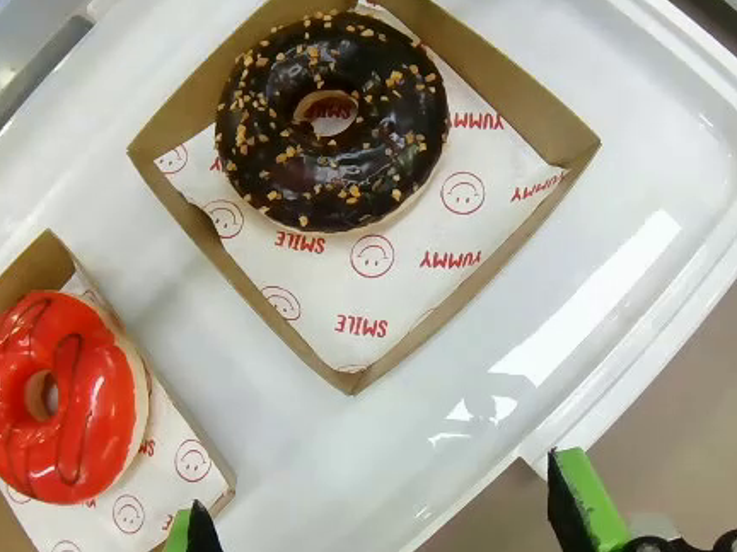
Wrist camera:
Prompt: please estimate depth for the surface at (289, 452)
[millimetres] Roughly is fine. Say it as you would aloud.
Response: Two hundred forty-one millimetres.

Prompt: Please tell me the depth of the surface at (350, 201) as seen from the camera. [millimetres] Roughly is fine. Say it as you would aloud.
Response: Two hundred twenty-five millimetres.

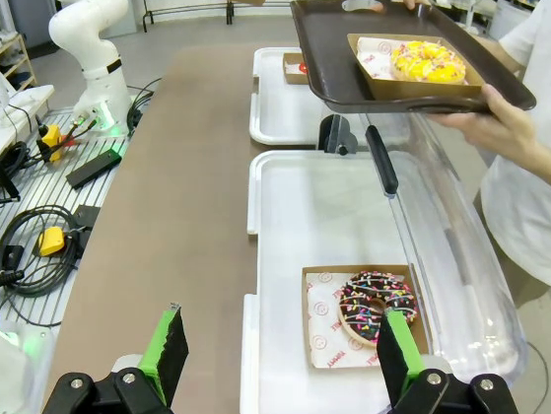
Prompt: please estimate depth for the surface at (309, 303)
[millimetres] Roughly is fine. Say it as you would aloud.
Response: Four hundred thirty-one millimetres.

Prompt: Please tell me the depth of the surface at (245, 173) as seen from the camera. [millimetres] Roughly is fine. Say it as you would aloud.
Response: Six hundred ten millimetres.

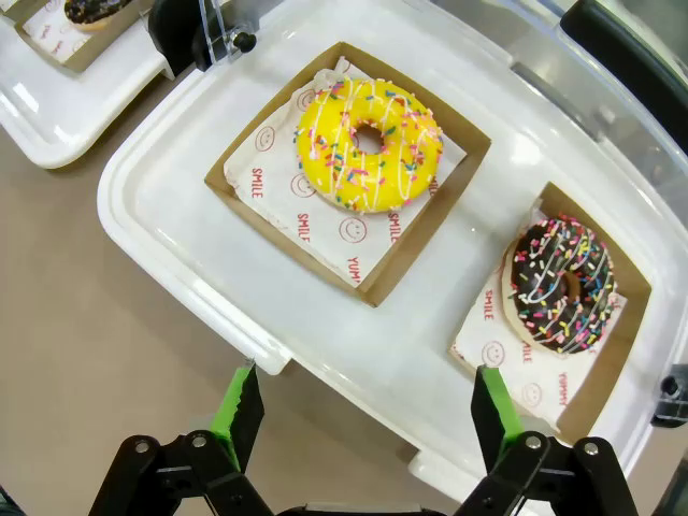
Prompt: please estimate depth for the surface at (283, 240)
[millimetres] Roughly is fine. Say it as you would aloud.
Response: Two hundred forty-three millimetres.

Prompt: Please tell me the depth of the surface at (51, 225) as seen from the camera. [millimetres] Roughly is fine. Say it as you would aloud.
Response: Two hundred thirty-eight millimetres.

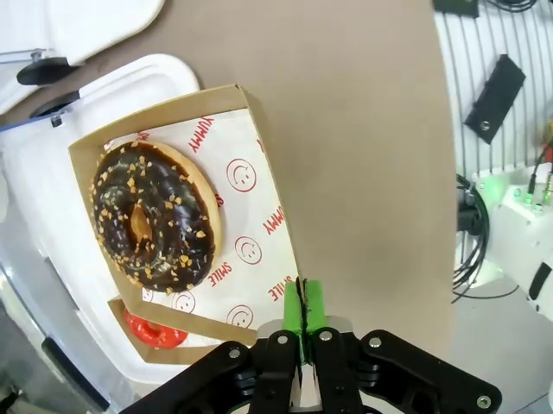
Prompt: please estimate depth for the surface at (228, 298)
[millimetres] Roughly is fine. Say it as you would aloud.
Response: One hundred seventy-six millimetres.

Prompt: Please tell me the depth of the surface at (544, 216) as seen from the camera. [millimetres] Roughly is fine. Say it as you would aloud.
Response: Three hundred seventy-five millimetres.

